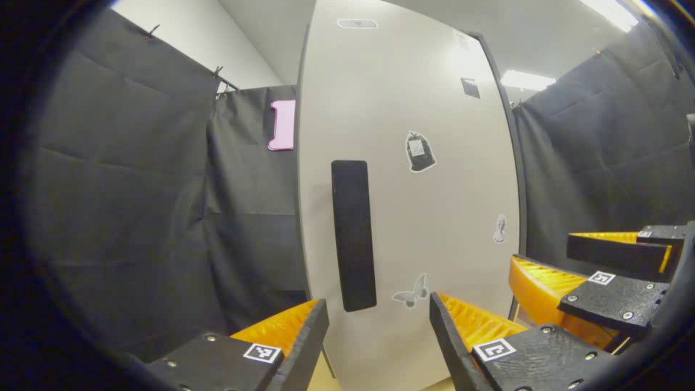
Prompt: what's the real distance the point at column 265, row 213 to the point at column 241, row 155
[meters]
Response: The estimated distance from the point at column 241, row 155 to the point at column 265, row 213 is 0.369 m.

Prompt: Looking at this photo, what's the depth of the point at column 265, row 213 (meters)?
Response: The image puts the point at column 265, row 213 at a depth of 1.048 m.

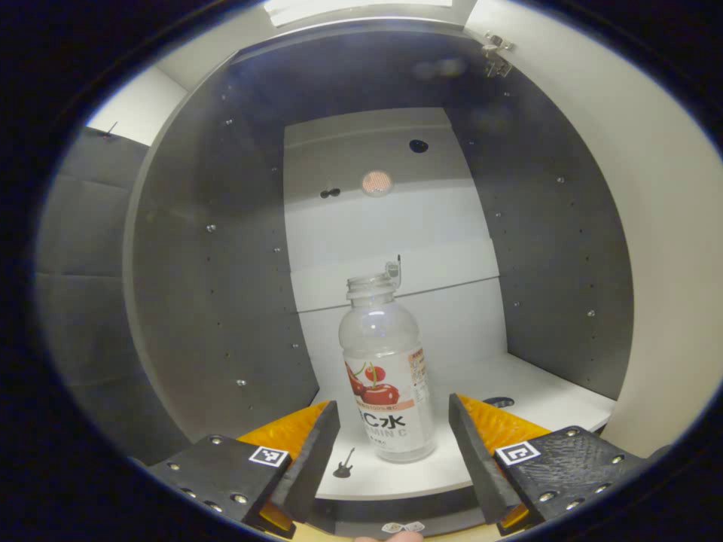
Prompt: what's the real distance the point at column 269, row 407 to the point at column 449, row 245
[meters]
Response: The estimated distance from the point at column 449, row 245 to the point at column 269, row 407 is 0.361 m.

Prompt: Looking at this photo, what's the depth of the point at column 346, row 179 (meters)?
Response: The image puts the point at column 346, row 179 at a depth of 0.384 m.

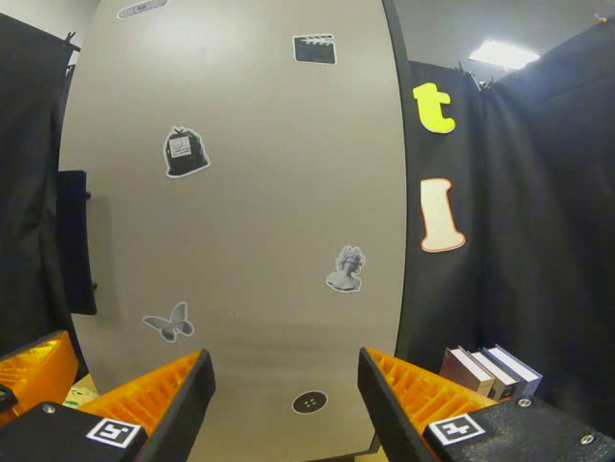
Prompt: what's the real distance the point at column 448, row 4 to the point at column 449, row 287
[meters]
Response: The estimated distance from the point at column 449, row 287 to the point at column 448, row 4 is 1.835 m.

Prompt: Looking at this photo, what's the depth of the point at column 424, row 231 (meters)?
Response: The image puts the point at column 424, row 231 at a depth of 0.987 m.

